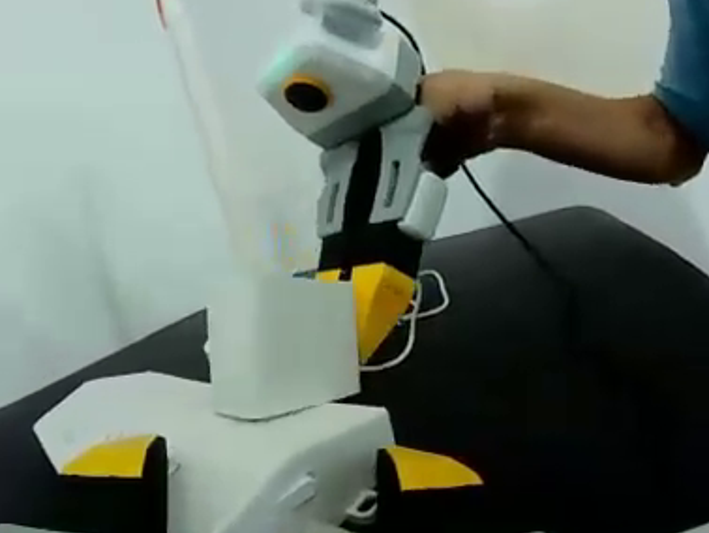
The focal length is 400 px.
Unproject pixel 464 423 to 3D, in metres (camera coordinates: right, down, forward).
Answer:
(0.048, 0.064, 0.152)

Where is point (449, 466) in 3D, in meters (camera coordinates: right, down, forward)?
(0.026, 0.049, 0.088)

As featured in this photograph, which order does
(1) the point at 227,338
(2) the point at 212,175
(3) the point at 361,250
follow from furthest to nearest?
1. (2) the point at 212,175
2. (3) the point at 361,250
3. (1) the point at 227,338

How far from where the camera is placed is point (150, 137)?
655 mm

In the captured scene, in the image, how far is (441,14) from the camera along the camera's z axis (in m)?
0.60

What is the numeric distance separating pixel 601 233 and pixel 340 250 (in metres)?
0.32

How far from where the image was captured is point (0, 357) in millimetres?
346

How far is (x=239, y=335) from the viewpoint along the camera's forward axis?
0.13 meters

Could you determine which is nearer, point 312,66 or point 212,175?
point 312,66

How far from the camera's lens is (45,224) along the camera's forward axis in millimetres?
442

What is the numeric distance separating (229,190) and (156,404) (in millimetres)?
262

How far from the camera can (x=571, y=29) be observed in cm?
52.8

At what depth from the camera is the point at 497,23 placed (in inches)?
22.55

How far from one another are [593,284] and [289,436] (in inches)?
9.40

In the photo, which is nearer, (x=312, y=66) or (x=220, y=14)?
(x=312, y=66)

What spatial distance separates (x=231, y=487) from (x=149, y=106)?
777 millimetres

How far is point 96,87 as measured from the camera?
550 millimetres
